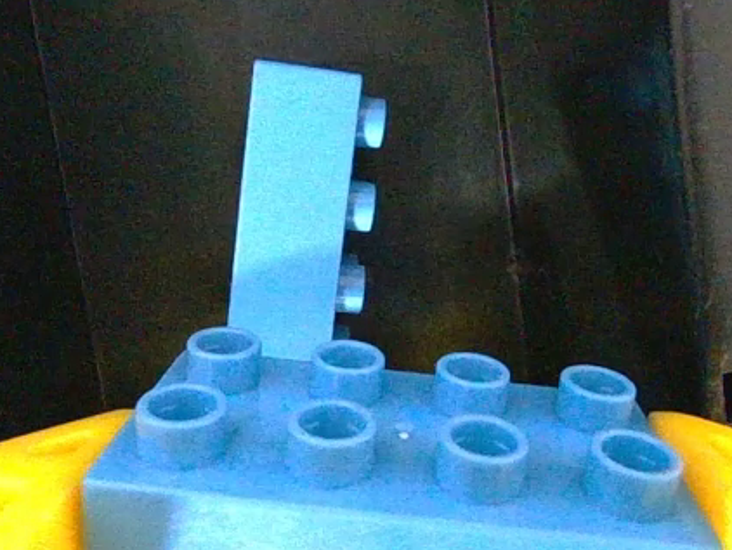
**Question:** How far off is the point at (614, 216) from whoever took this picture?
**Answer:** 10 centimetres

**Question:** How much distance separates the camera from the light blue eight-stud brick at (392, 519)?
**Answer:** 7 centimetres

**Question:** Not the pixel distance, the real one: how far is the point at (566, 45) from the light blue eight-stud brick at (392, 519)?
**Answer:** 8 centimetres

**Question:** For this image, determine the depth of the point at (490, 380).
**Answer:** 9 centimetres

